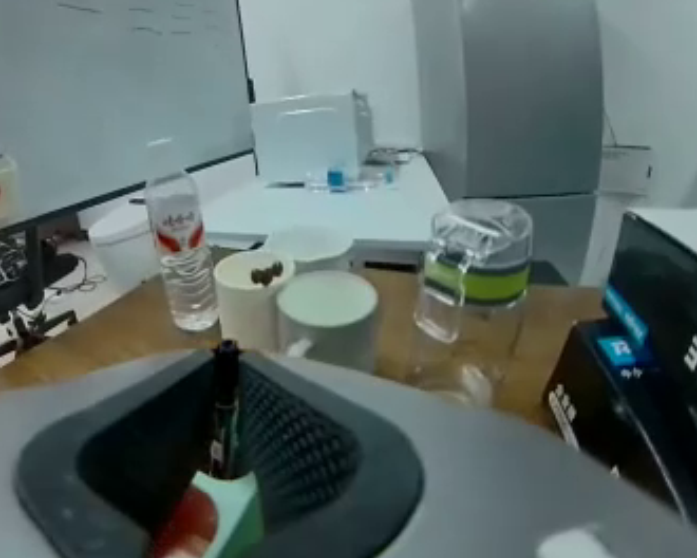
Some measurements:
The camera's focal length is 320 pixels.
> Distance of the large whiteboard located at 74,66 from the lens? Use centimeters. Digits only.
42
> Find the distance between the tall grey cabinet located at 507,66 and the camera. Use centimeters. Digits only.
85
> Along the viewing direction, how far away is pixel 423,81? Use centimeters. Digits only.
128
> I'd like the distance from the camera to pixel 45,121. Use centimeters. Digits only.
40
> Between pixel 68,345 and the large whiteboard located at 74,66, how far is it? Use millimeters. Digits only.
638
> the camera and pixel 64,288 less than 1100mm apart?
No.
